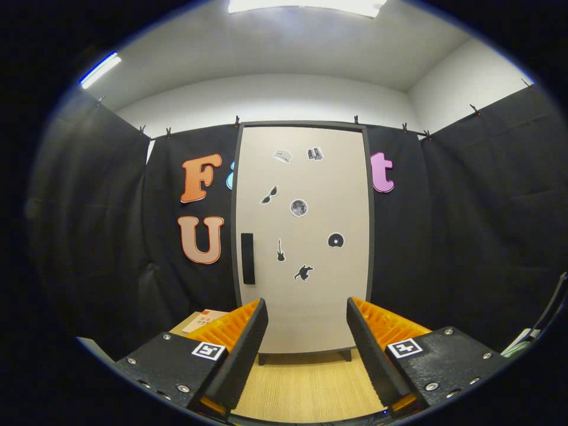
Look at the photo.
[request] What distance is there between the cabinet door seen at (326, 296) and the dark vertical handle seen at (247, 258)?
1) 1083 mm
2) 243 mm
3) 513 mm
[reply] 2) 243 mm
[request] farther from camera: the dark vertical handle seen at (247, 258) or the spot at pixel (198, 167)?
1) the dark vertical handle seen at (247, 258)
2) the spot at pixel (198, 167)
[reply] 2) the spot at pixel (198, 167)
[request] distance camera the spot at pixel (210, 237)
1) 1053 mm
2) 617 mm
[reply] 1) 1053 mm
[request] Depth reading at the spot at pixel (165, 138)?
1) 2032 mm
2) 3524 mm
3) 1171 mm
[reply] 3) 1171 mm
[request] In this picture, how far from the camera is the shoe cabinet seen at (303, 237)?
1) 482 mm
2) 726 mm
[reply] 1) 482 mm
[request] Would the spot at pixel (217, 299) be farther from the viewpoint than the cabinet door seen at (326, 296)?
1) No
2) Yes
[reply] 2) Yes
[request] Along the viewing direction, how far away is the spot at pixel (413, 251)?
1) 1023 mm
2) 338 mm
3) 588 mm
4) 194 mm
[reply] 1) 1023 mm
